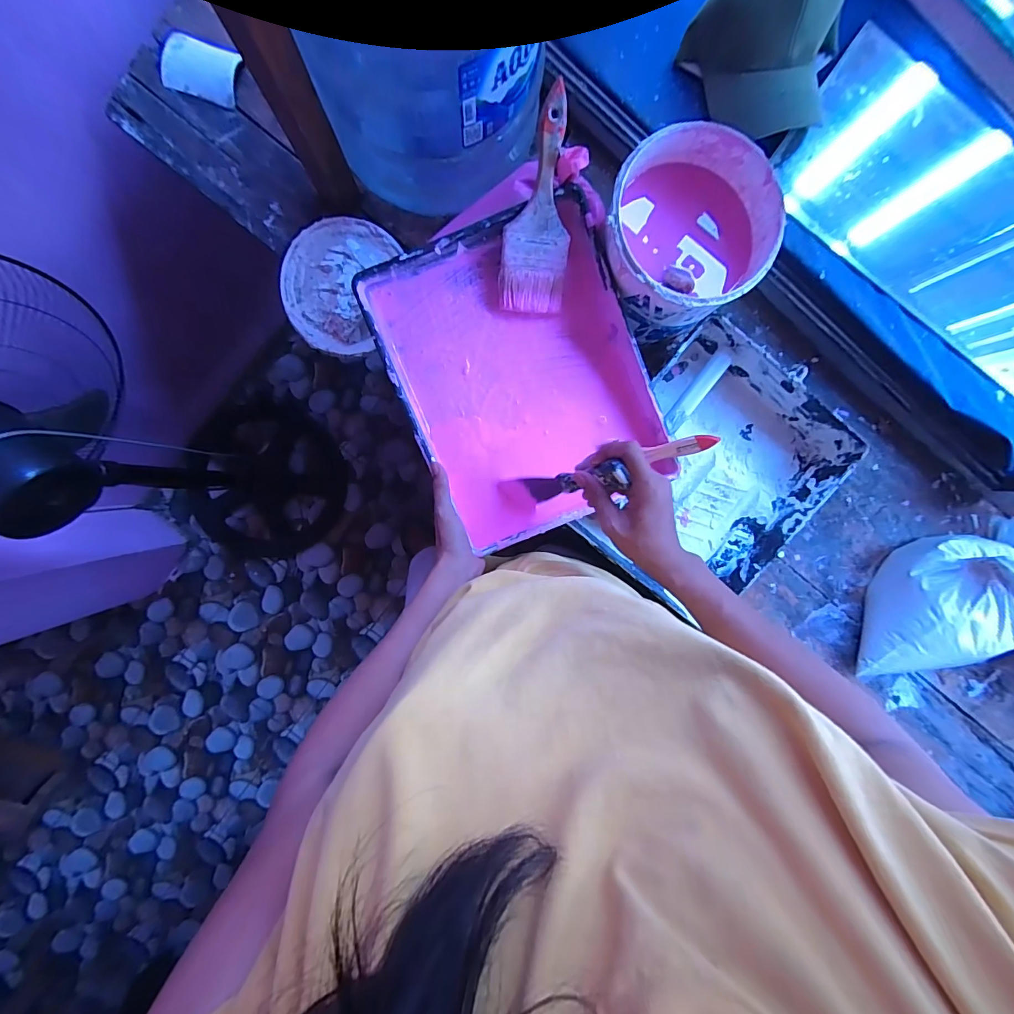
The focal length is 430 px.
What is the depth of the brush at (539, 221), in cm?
46.9
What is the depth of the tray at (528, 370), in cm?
51.9
